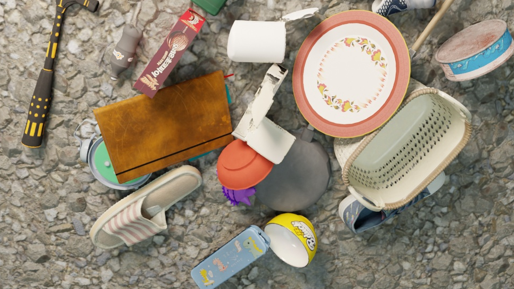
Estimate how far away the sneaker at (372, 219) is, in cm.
100.5
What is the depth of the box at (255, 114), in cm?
88.0
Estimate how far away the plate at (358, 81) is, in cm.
87.4
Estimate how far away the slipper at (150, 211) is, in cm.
98.7
